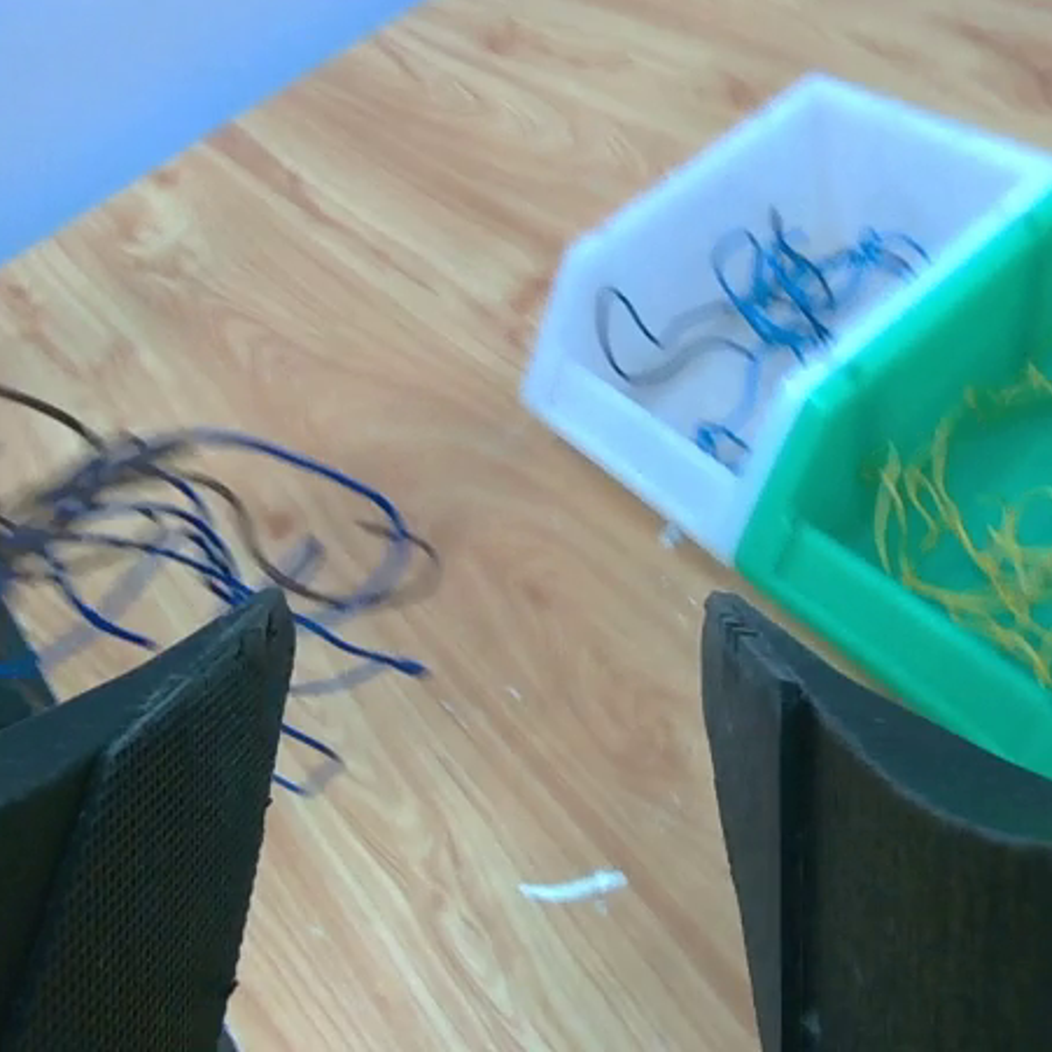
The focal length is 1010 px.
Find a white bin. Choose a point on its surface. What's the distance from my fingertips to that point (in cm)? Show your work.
Where the fingertips would meet: at (498, 618), depth ≈ 14.9 cm
White bin: at (847, 159), depth ≈ 41.9 cm
Ahead = object depth - fingertip depth = 41.9 - 14.9 = 27.0 cm
Right of the fingertips ≈ 13.5 cm
Down from the fingertips ≈ -15.6 cm
Straight-line distance = √(ahead² + right² + down²) = √(27.0² + 13.5² + (-15.6)²) = 34.0 cm
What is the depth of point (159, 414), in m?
0.513
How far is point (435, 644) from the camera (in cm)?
38.5
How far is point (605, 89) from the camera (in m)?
0.599
